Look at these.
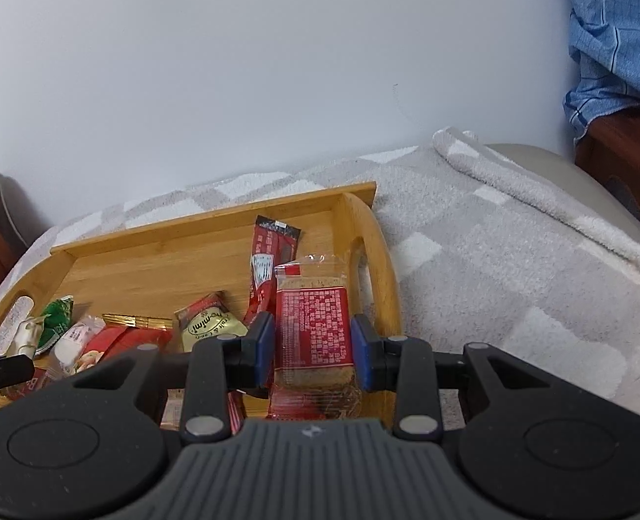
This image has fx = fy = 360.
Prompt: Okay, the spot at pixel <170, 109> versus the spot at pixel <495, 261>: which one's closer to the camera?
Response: the spot at pixel <495, 261>

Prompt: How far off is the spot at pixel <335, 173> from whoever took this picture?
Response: ~43.2 cm

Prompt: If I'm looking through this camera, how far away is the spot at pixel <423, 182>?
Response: ~36.6 cm

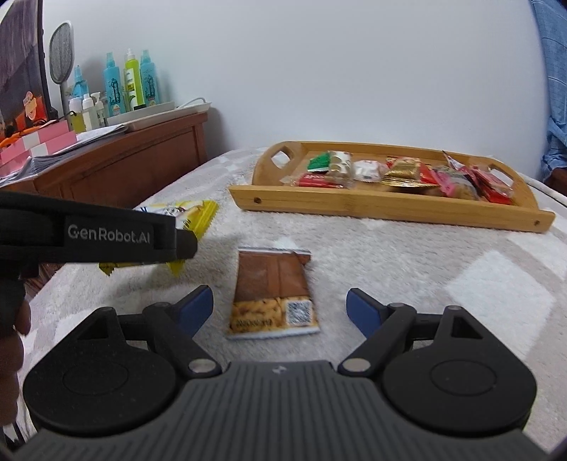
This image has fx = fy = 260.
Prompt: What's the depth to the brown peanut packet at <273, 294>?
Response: ~16.4 cm

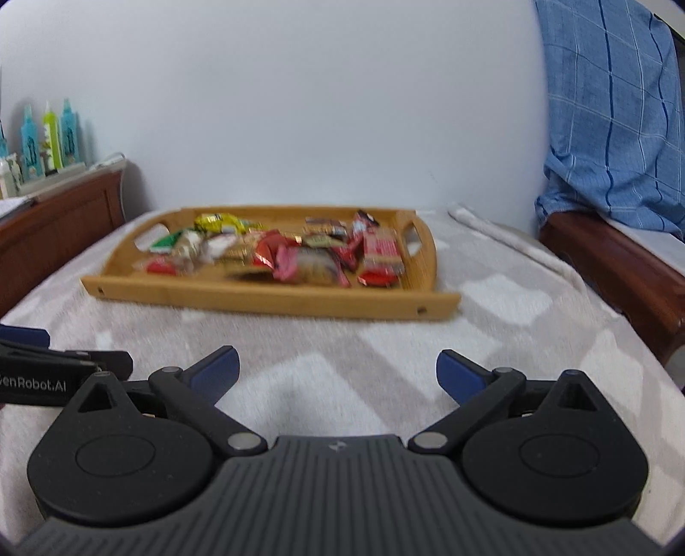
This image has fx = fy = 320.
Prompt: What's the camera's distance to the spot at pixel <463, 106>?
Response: ~54.7 cm

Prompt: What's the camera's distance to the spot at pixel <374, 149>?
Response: ~60.9 cm

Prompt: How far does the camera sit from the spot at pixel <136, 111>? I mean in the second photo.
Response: ~44.2 cm

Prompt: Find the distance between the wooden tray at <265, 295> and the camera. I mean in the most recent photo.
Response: ~25.7 cm

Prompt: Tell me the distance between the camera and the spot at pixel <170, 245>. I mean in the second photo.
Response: ~10.4 cm

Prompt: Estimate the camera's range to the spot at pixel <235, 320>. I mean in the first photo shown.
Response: ~22.0 cm

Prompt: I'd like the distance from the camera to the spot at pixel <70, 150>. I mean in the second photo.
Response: ~32.6 cm

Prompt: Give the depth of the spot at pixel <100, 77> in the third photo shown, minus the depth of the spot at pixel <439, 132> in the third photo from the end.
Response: 11.1 cm

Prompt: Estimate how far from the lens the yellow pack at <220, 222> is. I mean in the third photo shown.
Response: ~37.6 cm

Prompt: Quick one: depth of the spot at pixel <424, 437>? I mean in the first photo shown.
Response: ~5.7 cm

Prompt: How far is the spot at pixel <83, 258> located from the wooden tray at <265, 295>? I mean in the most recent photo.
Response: ~41.0 cm

